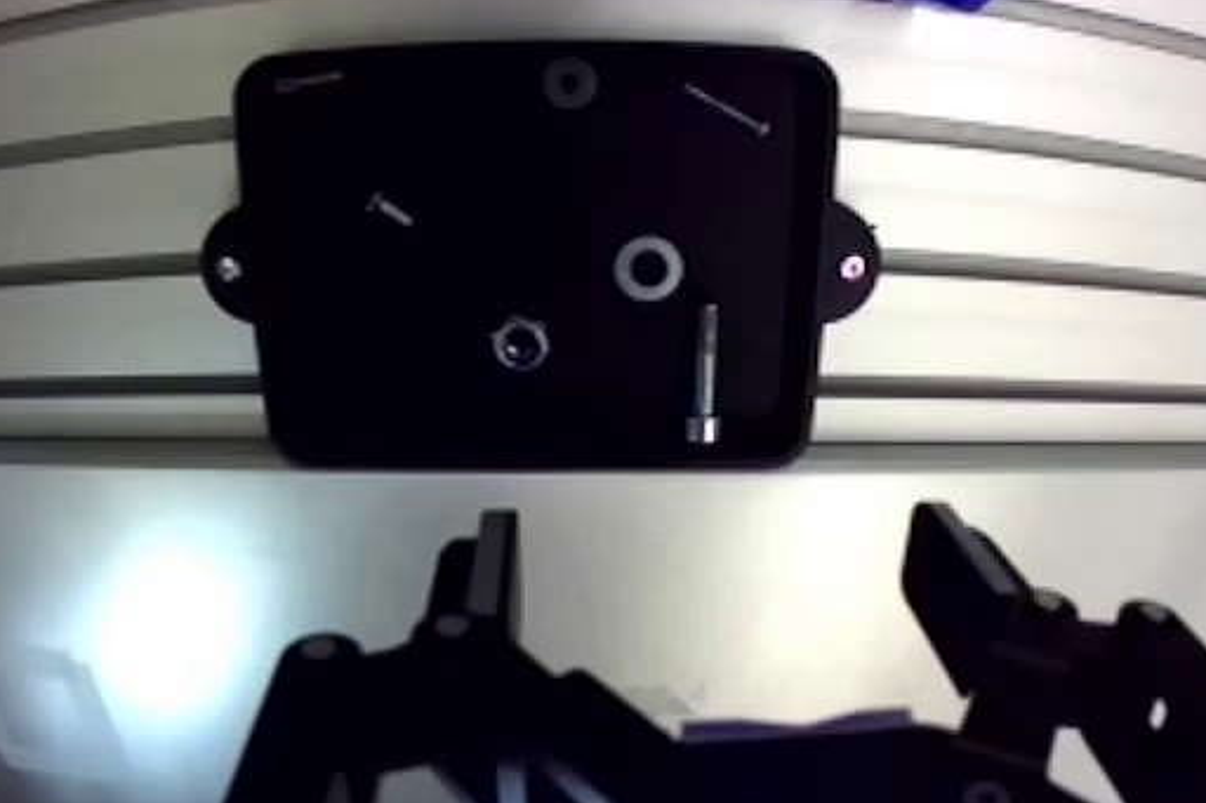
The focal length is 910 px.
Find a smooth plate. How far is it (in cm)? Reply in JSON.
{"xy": [154, 620], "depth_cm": 37.9}
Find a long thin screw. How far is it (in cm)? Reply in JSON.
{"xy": [731, 109], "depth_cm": 28.3}
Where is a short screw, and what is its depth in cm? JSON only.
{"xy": [392, 208], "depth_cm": 29.7}
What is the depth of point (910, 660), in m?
0.379
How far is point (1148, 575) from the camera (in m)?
0.358
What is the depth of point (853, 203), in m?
0.303
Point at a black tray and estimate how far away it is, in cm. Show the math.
Location: (345, 335)
Endpoints: (540, 41), (540, 469)
Span in pixels = 469 - 41 = 428 px
True span ≈ 15.2 cm
Distance = focal length · true span / span in pixels = 910 · 15.2 / 428 = 32.3 cm
